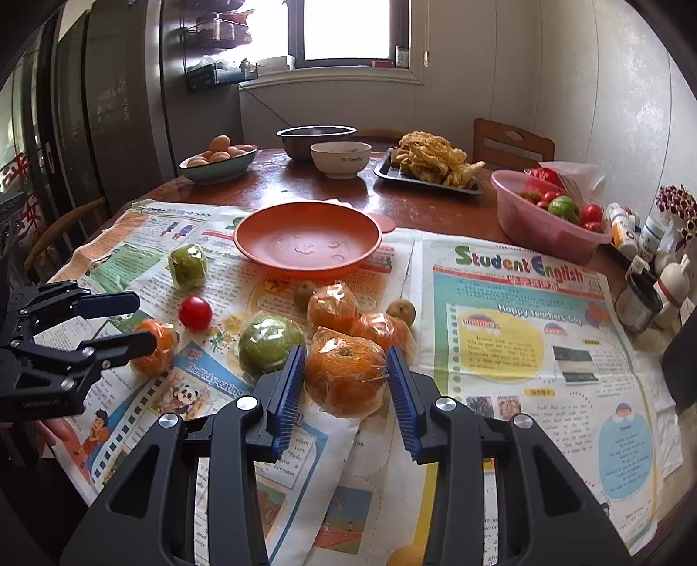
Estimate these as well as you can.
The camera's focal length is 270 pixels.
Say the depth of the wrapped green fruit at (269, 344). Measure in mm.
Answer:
About 146 mm.
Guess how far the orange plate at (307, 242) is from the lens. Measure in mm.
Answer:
Around 289 mm.
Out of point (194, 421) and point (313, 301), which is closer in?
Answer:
It's point (194, 421).
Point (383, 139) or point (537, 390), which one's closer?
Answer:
Point (537, 390), I think.
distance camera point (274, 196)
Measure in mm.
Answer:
411 mm or so.
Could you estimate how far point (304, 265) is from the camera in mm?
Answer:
The depth is 260 mm.
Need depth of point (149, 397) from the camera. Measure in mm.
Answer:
That's 144 mm.
